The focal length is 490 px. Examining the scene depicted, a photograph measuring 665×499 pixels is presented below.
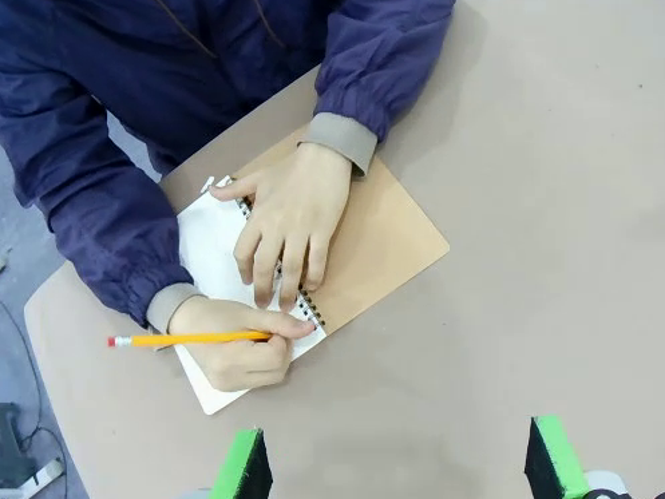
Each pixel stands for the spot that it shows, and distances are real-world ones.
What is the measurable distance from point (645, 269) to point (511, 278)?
12.9cm

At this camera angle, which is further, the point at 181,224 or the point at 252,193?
the point at 181,224

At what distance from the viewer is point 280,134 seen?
52.0cm

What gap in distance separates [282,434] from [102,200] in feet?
0.962

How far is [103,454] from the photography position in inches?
18.07

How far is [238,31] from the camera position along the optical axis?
0.500m

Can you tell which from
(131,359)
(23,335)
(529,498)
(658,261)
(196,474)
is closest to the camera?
(529,498)

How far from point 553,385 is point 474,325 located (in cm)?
8.7

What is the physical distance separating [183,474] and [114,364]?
14.6 cm

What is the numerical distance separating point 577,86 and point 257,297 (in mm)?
392

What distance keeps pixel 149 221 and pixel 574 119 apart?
0.447 m

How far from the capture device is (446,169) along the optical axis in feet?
1.498

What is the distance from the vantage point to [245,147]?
20.76 inches

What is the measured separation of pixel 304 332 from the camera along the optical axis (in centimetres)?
40.0

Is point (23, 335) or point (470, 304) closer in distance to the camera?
point (470, 304)

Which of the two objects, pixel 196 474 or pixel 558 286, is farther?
pixel 196 474

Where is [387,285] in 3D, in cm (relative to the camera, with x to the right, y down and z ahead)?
(5.0, 3.2, 43.5)

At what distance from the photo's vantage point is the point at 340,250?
1.502ft

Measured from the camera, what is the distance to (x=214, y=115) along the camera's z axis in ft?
1.901

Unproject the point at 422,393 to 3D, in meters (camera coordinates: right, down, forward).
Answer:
(0.076, 0.123, 0.396)

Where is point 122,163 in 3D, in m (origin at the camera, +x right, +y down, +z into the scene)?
(-0.232, -0.096, 0.496)

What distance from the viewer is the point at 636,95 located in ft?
1.402

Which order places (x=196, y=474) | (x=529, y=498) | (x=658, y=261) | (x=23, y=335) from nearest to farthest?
(x=529, y=498) → (x=658, y=261) → (x=196, y=474) → (x=23, y=335)
